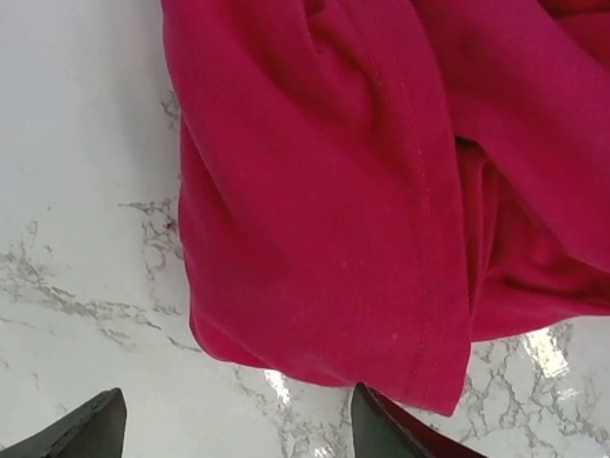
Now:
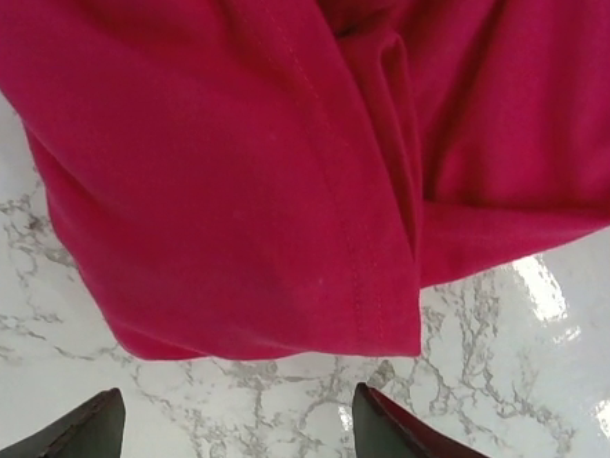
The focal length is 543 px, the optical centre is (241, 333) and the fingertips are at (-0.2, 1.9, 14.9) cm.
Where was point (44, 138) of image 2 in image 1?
[207, 157]
